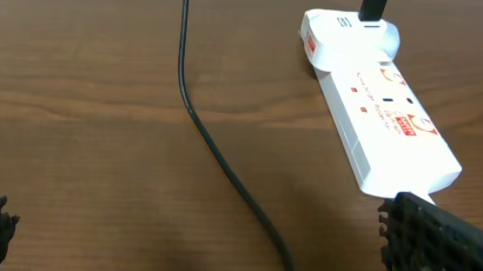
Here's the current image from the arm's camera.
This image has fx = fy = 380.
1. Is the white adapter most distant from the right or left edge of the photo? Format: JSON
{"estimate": "left"}
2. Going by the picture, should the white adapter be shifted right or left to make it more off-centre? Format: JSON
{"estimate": "right"}
